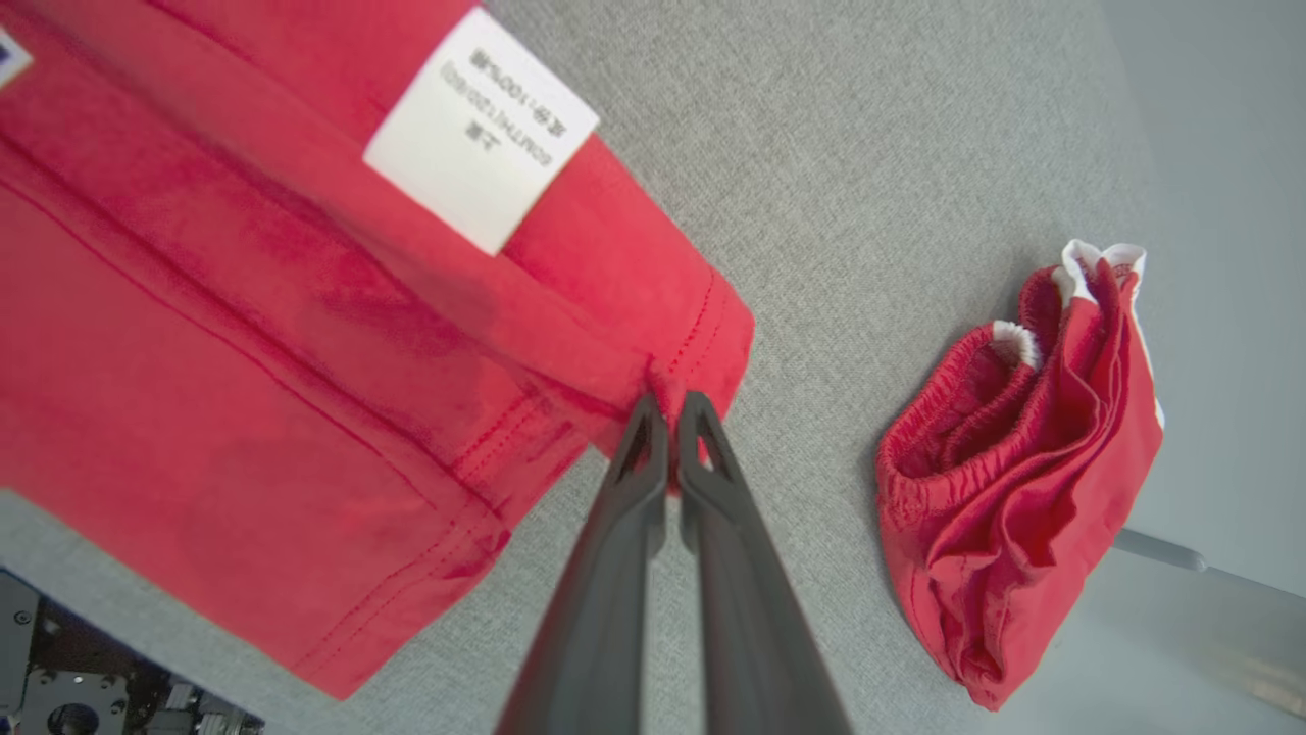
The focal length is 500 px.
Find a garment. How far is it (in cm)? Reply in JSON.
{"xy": [1022, 442], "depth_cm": 17.1}
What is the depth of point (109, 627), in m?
0.118
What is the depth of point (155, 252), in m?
0.103
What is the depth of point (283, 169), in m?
0.100
